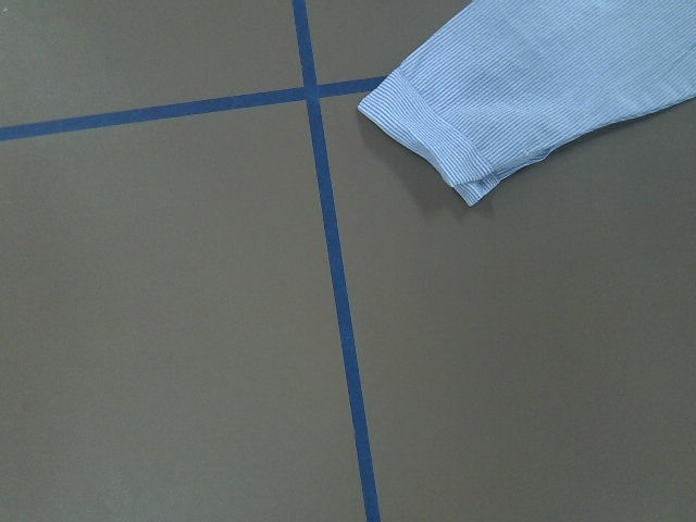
distance between pixel (87, 57) and pixel (394, 143) (inches):
9.4
lens-to-pixel (95, 491) distance (inches):
14.5
pixel (95, 491) ↔ pixel (331, 227) distance (inches):
10.2
depth at pixel (87, 57) (inches):
14.9
Distance (pixel (244, 336), pixel (13, 481)) (inches):
7.8
depth to pixel (13, 481) (inches):
14.5
